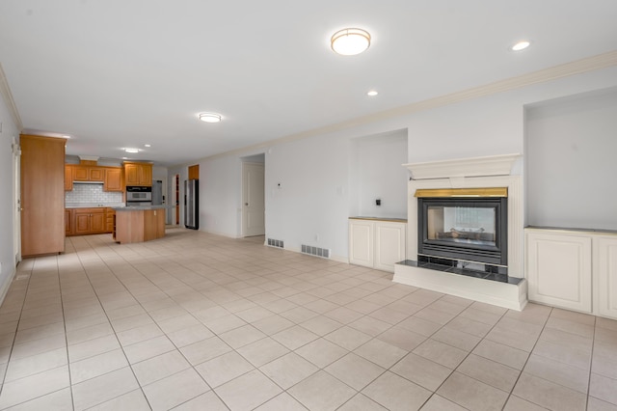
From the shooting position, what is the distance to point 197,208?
10570mm

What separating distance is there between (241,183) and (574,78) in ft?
23.9

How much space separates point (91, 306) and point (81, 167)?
8.25 metres

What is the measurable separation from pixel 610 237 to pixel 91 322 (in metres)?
5.22

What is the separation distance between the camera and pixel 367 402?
1.74 metres

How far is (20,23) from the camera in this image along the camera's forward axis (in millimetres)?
2289

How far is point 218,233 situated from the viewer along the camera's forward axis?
9.42 meters

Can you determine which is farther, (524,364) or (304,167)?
(304,167)

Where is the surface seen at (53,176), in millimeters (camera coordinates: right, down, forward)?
(-5257, -606, 5973)

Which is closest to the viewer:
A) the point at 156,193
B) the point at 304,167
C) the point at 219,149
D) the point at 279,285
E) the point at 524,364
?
the point at 524,364

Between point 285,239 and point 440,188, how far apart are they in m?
3.79

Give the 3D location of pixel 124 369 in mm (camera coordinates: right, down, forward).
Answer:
(-1320, 1174, 2082)

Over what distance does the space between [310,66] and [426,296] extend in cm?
302

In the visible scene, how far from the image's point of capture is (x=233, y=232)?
343 inches

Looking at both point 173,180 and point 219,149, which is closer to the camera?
point 219,149

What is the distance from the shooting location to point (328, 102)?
167 inches

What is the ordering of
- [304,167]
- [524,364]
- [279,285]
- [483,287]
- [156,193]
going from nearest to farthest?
[524,364] → [483,287] → [279,285] → [304,167] → [156,193]

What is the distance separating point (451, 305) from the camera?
3.31 meters

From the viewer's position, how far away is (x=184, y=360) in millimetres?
2191

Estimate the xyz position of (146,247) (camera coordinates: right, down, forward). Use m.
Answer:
(-3.99, 1.03, 7.12)

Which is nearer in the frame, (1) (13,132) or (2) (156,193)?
(1) (13,132)

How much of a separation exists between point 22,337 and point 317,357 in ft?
8.58

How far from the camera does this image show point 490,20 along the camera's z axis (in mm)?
2314
